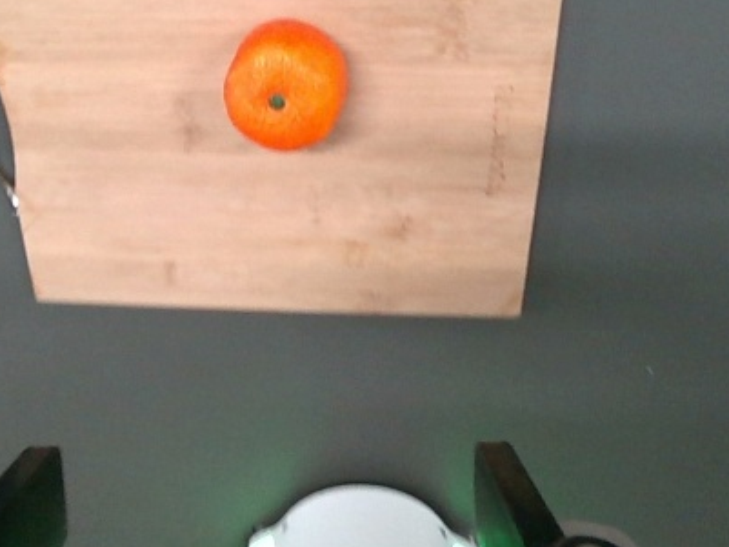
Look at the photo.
Depth reading at the surface at (193, 93) (mm)?
Answer: About 408 millimetres
the depth at the surface at (319, 437) (mm)?
Answer: About 538 millimetres
Tell me the distance between the surface at (353, 162) and the surface at (517, 260). Measure in mm.
Answer: About 124 millimetres
distance camera the surface at (13, 180)
Measure in mm.
Answer: About 443 millimetres
Tell me the distance from the viewpoint to the surface at (524, 113). Measure in mm.
Answer: About 413 millimetres
What's the distance from my viewpoint to the surface at (517, 260) (mm)?
Answer: About 460 millimetres
What's the distance to the surface at (328, 171) from the camera position (mm)?
Answer: About 431 millimetres
